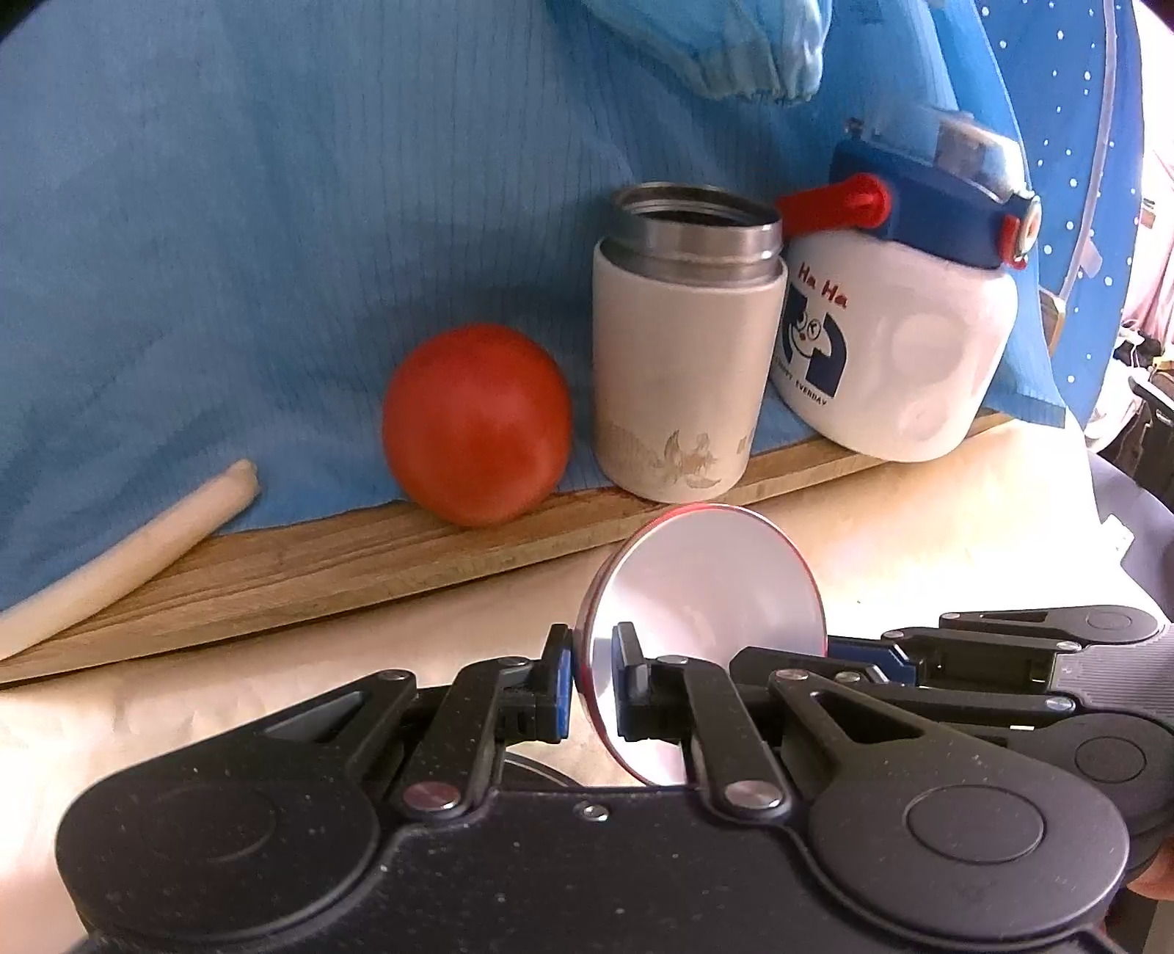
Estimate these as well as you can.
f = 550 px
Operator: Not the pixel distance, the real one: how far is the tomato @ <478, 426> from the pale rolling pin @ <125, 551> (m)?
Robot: 0.162
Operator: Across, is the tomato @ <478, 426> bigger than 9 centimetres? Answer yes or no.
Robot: No.
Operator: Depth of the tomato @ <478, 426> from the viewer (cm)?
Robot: 17.2
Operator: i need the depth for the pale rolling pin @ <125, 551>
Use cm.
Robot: 16.4
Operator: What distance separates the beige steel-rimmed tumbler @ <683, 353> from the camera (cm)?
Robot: 16.4
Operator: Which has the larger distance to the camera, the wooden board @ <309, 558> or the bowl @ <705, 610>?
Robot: wooden board
